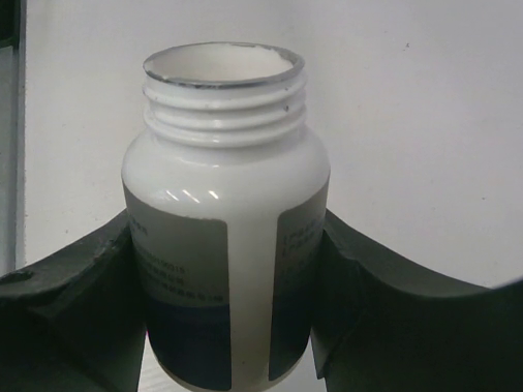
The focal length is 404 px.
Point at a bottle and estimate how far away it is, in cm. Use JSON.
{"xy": [226, 215], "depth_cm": 8.1}
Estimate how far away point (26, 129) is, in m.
0.422
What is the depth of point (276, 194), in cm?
8.3
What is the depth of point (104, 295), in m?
0.084
